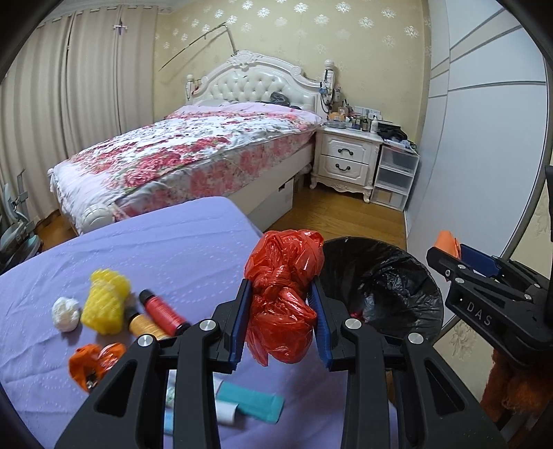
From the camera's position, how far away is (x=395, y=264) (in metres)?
0.385

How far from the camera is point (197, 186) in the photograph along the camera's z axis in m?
0.674

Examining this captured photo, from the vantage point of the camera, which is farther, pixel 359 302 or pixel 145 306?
pixel 359 302

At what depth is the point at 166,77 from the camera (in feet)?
7.201

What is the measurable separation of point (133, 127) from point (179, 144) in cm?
240.5

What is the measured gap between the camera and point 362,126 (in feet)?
5.203

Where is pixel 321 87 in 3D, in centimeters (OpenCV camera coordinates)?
(38.3, -133.2, 160.1)

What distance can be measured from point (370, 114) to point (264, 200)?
1.367m

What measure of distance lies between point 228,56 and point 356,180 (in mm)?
2048

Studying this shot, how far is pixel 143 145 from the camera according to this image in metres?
0.791

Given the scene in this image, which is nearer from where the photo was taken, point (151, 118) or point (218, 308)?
point (218, 308)

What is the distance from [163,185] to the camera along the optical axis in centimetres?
53.9

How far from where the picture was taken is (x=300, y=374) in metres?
0.144

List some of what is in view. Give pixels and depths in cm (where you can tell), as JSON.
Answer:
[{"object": "teal tube", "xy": [250, 404], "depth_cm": 11.9}, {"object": "crumpled orange wrapper", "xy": [91, 363]}, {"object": "black-lined trash bin", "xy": [379, 273], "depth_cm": 40.4}, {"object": "knotted red plastic bag", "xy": [283, 297], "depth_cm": 10.0}, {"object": "yellow foam net", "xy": [103, 300]}, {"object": "white paper wad", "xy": [65, 313]}]

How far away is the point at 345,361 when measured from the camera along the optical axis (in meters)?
0.063

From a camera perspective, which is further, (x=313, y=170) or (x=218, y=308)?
(x=313, y=170)

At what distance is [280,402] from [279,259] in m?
0.117

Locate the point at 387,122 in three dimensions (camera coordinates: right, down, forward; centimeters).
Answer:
(94.8, -96.5, 150.8)
